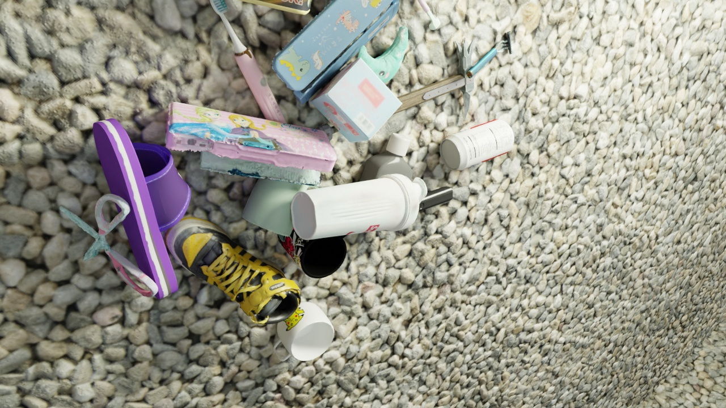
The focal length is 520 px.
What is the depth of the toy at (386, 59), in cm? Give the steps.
Edge pixels: (407, 27), (368, 66)
Real size across the line of sight ≈ 8.6 cm
Size in pixels = sqrt((407 - 368)^2 + (66 - 27)^2) = 55 px
Depth = focal length * real size / size in pixels = 520 * 8.6 / 55 = 81.3 cm
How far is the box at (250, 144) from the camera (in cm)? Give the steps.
Edge pixels: (166, 131), (335, 163)
Real size across the line of sight ≈ 24.2 cm
Size in pixels = sqrt((335 - 166)^2 + (163 - 131)^2) = 172 px
Depth = focal length * real size / size in pixels = 520 * 24.2 / 172 = 73.2 cm
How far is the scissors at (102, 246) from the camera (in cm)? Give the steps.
Edge pixels: (108, 193), (143, 296)
Real size across the line of sight ≈ 14.2 cm
Size in pixels = sqrt((143 - 108)^2 + (296 - 193)^2) = 109 px
Depth = focal length * real size / size in pixels = 520 * 14.2 / 109 = 67.7 cm
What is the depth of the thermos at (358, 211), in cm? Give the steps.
Edge pixels: (291, 211), (425, 197)
Real size across the line of sight ≈ 21.3 cm
Size in pixels = sqrt((425 - 291)^2 + (211 - 197)^2) = 135 px
Depth = focal length * real size / size in pixels = 520 * 21.3 / 135 = 82.0 cm
